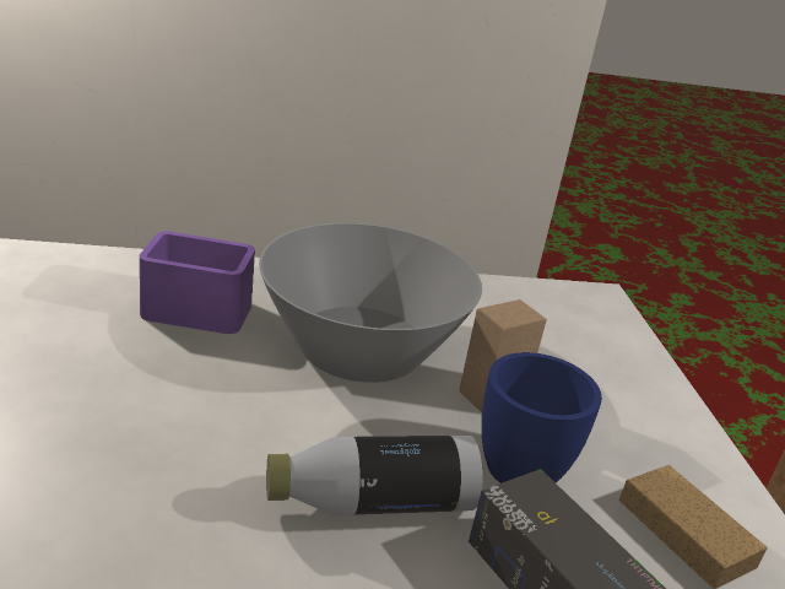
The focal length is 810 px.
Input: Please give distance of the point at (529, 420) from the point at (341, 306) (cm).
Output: 27.8
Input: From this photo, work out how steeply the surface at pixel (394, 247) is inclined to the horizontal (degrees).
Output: 65
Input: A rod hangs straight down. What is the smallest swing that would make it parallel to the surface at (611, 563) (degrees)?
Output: 90
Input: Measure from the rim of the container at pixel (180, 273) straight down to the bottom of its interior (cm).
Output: 5.4
